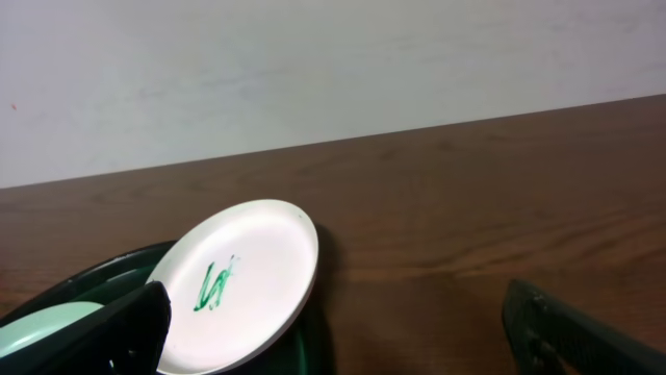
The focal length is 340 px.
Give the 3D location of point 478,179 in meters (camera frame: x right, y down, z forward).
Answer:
(0.186, -0.008, 0.424)

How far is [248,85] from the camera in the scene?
1.908ft

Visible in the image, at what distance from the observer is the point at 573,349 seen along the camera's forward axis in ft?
0.23

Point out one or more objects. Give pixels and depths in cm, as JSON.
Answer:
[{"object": "pale wall", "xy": [311, 63], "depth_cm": 55.2}]

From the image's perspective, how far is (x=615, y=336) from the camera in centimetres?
6.4

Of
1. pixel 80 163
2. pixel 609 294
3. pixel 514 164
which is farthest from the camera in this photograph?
pixel 80 163

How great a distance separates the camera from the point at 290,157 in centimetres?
59.1

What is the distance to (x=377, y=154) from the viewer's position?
21.04 inches

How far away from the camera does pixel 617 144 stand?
42.8 centimetres

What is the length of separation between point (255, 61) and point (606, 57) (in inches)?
21.46

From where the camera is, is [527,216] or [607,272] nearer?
[607,272]

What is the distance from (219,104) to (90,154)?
0.32 m

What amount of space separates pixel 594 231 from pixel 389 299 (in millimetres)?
205

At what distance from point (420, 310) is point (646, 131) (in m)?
0.42

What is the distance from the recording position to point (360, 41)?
52.7 cm

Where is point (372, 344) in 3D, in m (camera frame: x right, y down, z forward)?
(0.033, 0.124, 0.263)

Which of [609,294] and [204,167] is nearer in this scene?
[609,294]

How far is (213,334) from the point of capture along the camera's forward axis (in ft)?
0.97
